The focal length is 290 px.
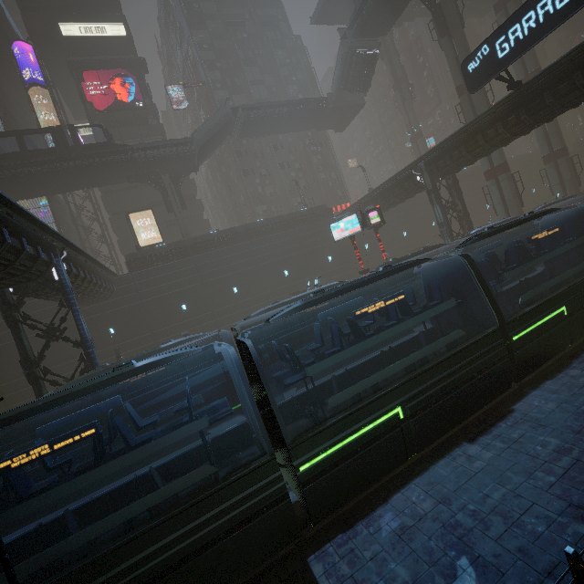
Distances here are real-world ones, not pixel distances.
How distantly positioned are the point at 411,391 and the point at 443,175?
22.0 m

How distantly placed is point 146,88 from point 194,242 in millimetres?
25084

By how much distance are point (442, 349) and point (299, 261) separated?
952 inches

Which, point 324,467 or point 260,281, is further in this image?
point 260,281

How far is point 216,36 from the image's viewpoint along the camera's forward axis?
45.4 m

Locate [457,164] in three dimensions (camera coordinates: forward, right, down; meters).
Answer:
(22.58, 12.81, -9.84)

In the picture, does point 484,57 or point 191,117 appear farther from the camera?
point 191,117

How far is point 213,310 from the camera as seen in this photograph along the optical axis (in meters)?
30.7

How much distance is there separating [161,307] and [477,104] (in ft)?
121

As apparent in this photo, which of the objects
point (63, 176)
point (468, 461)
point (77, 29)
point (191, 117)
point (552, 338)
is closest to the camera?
point (468, 461)

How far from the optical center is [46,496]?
5.52 meters

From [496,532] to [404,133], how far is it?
82.4 metres

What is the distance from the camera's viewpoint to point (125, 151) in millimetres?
29297

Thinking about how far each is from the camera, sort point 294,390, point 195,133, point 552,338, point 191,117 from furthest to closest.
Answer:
point 191,117, point 195,133, point 294,390, point 552,338

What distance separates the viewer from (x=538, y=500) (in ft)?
19.4

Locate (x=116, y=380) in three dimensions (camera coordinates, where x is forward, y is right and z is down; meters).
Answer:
(6.78, -4.08, 2.07)

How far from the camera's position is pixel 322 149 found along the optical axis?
50.0 meters

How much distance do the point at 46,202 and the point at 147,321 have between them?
21.7 m

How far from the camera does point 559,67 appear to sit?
15.9 m

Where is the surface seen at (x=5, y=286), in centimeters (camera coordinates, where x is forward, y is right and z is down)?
(1358, -1330, -28)

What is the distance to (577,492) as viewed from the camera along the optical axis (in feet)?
19.1

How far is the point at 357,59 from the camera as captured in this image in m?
33.7

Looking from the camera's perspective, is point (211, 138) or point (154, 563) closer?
point (154, 563)
